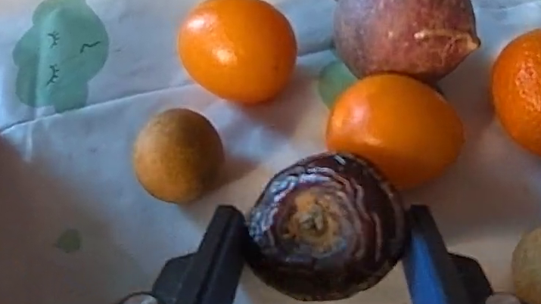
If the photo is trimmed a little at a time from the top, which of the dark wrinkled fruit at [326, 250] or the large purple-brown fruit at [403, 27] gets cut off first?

the large purple-brown fruit

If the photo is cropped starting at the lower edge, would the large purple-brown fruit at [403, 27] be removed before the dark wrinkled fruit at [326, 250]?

no

